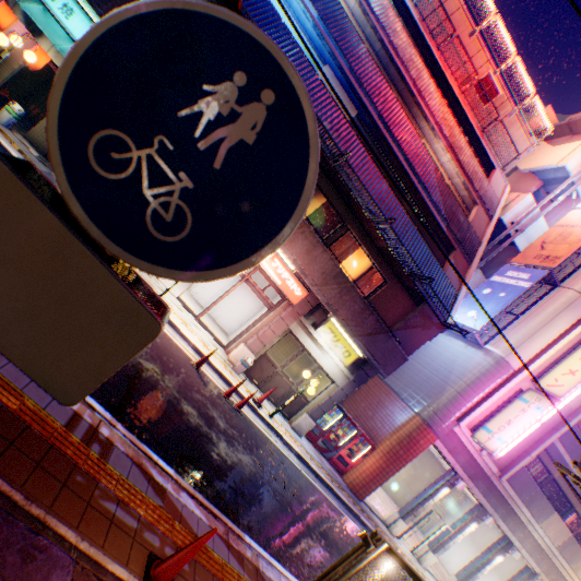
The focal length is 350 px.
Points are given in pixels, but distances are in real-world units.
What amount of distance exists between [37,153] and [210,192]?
13609 mm

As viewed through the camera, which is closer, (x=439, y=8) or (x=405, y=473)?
(x=439, y=8)

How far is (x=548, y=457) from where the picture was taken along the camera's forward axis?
18994 mm

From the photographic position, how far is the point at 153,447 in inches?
227

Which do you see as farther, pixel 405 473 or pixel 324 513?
pixel 405 473

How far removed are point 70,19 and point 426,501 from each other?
23139 millimetres

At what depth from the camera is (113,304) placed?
0.75 metres

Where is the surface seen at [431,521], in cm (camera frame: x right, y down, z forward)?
(1064, 1756, 2663)

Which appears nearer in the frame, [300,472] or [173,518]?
[173,518]

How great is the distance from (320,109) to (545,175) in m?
18.2

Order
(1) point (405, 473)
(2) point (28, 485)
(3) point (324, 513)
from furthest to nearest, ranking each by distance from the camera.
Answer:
1. (1) point (405, 473)
2. (3) point (324, 513)
3. (2) point (28, 485)

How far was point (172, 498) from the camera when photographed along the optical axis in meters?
4.92

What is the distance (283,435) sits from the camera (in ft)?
41.0

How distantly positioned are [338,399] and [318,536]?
5.86 meters

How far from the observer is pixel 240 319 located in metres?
16.6

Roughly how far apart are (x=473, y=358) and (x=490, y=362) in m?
0.76

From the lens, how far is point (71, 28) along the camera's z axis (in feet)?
34.3

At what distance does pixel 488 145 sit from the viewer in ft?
67.3

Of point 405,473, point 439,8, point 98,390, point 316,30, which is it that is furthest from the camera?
point 405,473

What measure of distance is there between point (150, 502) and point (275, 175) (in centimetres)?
516

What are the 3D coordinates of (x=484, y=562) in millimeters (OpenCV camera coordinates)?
(9966, 14122, 18234)

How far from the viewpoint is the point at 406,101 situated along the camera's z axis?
669 inches

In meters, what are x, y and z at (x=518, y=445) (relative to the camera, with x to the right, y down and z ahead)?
(10.71, 7.34, 16.90)
